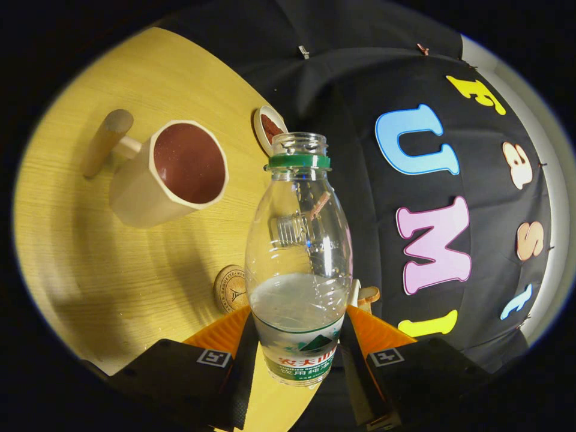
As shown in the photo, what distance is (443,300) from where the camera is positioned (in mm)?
484

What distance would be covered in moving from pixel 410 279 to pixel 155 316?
69.4cm

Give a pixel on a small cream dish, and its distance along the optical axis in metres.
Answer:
[269,127], 0.560 metres

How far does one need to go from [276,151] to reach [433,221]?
637 mm

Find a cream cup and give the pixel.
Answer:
(176,171)

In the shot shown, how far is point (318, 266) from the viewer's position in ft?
0.298

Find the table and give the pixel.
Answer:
[92,258]

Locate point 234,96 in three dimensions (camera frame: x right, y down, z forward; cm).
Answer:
(-16.9, -42.0, 47.9)

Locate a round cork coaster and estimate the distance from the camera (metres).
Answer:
(229, 290), 0.258 metres

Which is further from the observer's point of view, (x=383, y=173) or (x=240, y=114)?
(x=383, y=173)

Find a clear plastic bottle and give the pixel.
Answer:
(299, 252)

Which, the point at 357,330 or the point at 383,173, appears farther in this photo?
the point at 383,173

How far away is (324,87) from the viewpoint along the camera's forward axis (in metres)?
0.671

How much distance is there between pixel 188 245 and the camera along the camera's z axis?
0.242m

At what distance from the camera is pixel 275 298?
3.67 inches

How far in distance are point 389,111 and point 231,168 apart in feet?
2.060

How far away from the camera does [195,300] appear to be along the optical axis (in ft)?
0.698

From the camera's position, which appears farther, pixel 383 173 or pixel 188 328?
pixel 383 173

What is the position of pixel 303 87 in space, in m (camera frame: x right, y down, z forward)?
(0.057, -0.662, 0.697)

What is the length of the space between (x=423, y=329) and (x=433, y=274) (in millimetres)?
287

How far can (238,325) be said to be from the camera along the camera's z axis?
101 mm

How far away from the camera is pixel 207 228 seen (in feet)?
0.940
